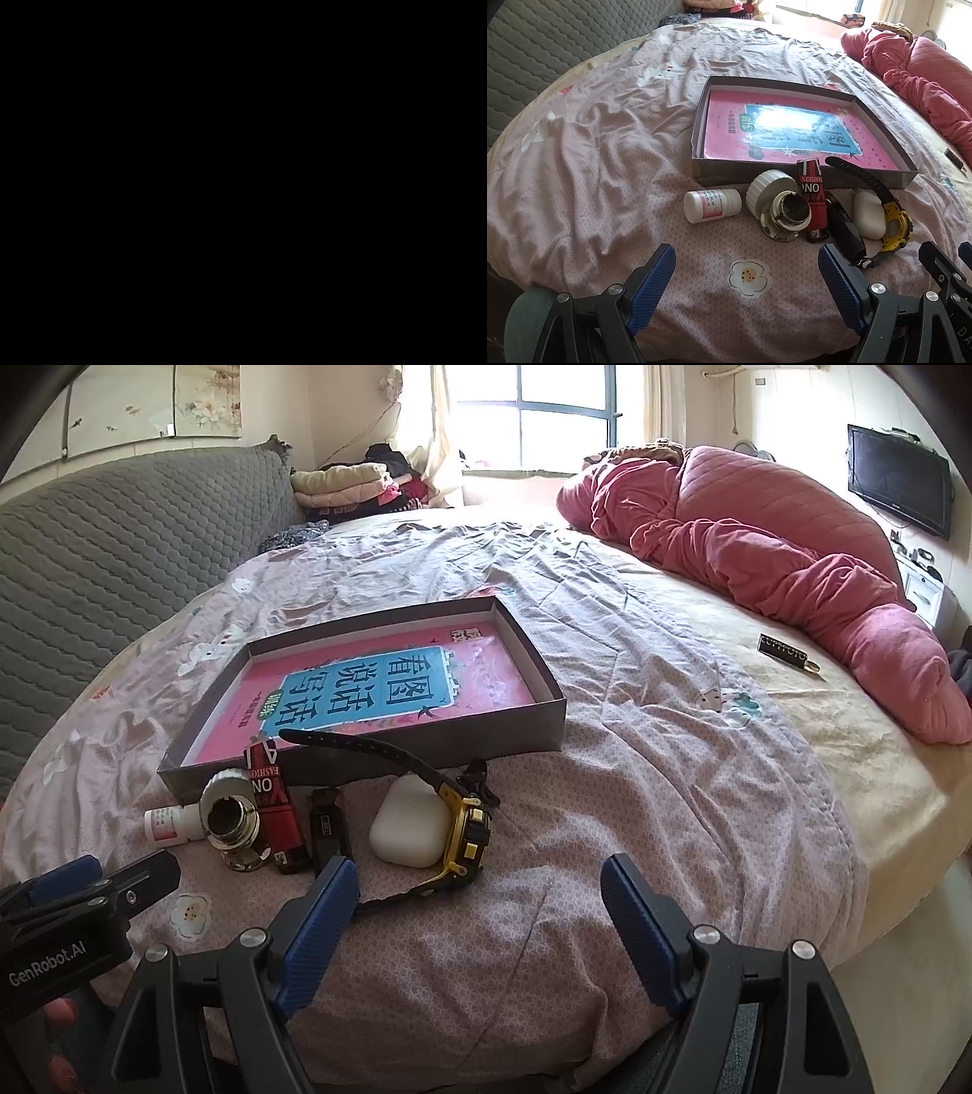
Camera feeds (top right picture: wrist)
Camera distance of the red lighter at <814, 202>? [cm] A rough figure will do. Somewhere near 19 centimeters.
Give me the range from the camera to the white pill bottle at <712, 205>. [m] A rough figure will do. The white pill bottle at <712, 205> sits about 0.17 meters away.
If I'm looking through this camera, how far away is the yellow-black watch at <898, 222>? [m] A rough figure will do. About 0.19 meters from the camera.
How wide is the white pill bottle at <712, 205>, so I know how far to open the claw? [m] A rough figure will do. Looks like 0.03 meters.
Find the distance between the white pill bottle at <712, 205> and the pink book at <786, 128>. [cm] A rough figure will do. About 18 centimeters.
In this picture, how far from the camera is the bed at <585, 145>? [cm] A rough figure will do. Roughly 22 centimeters from the viewpoint.
